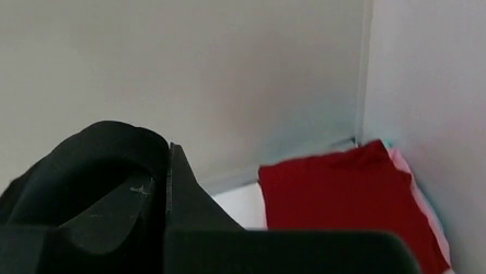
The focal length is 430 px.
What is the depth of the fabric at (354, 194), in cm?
56.8
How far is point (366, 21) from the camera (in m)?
0.625
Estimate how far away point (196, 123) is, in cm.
67.4
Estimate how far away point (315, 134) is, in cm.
75.5
